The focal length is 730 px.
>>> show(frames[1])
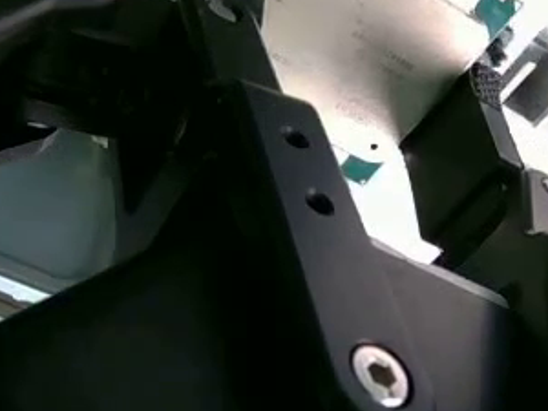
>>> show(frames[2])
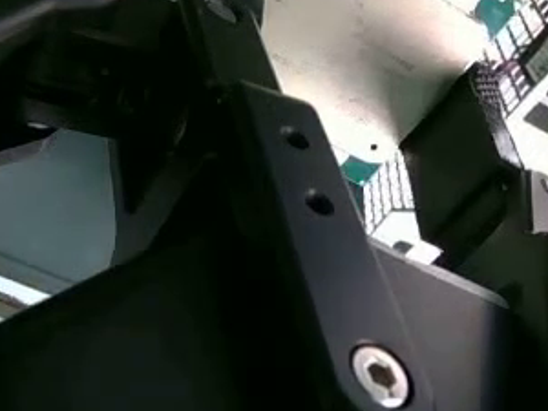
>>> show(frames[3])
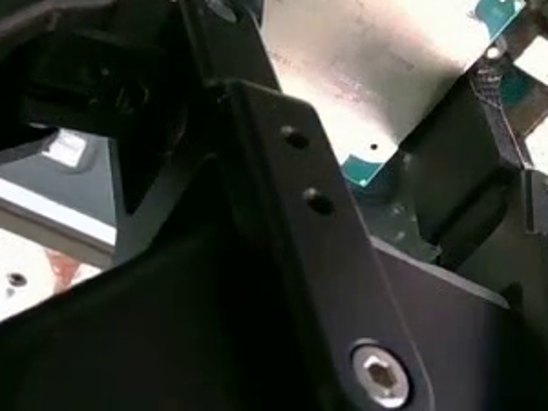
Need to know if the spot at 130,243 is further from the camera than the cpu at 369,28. No.
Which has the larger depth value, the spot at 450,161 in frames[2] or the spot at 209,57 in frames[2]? The spot at 450,161 in frames[2].
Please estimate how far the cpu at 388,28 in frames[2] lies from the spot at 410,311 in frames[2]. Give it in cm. 7.7 cm.
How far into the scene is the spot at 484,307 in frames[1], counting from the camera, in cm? 9.8 cm.
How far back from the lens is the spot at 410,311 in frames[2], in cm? 9.0 cm.
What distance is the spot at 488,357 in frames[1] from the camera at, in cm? 9.0 cm.
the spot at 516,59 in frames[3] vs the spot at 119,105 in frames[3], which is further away The spot at 516,59 in frames[3].
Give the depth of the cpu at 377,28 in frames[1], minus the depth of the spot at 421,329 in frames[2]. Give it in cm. 5.9 cm.
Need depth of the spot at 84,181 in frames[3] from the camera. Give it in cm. 24.6 cm.
